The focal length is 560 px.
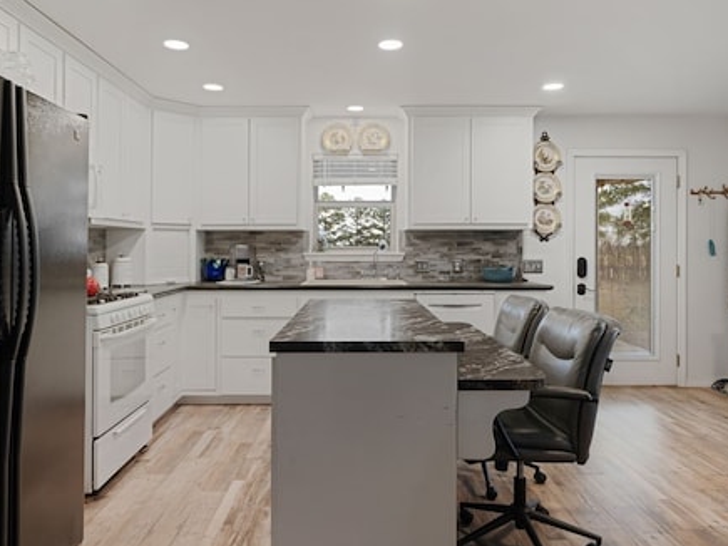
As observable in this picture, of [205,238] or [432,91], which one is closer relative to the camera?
[432,91]

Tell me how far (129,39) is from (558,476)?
348 centimetres

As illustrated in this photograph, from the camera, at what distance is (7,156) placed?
1.67 m

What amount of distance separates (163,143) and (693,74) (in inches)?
159

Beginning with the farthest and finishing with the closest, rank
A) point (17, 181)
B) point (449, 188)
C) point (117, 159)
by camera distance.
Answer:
point (449, 188)
point (117, 159)
point (17, 181)

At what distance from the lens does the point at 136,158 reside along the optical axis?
13.9 feet

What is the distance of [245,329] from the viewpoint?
4555mm

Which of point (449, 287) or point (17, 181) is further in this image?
point (449, 287)

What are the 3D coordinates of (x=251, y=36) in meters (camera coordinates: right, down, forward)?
(-0.64, -1.35, 3.11)

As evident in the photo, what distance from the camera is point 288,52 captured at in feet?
11.1

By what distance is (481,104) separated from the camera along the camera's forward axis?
466 centimetres

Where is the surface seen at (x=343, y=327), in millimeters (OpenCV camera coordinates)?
(-77, 206, 2150)

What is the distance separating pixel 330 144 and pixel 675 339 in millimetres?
3640

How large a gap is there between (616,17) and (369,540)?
8.91 ft

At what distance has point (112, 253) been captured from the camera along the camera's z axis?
438 centimetres

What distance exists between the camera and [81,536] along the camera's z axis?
2.30 m

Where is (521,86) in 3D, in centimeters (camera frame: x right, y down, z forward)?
(117, -139, 410)

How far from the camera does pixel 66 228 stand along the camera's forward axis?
205 cm

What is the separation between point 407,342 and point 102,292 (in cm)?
229

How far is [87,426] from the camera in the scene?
9.15ft

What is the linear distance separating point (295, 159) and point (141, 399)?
235 centimetres

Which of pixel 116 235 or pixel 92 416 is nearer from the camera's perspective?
pixel 92 416

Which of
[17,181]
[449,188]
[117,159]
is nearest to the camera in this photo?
[17,181]
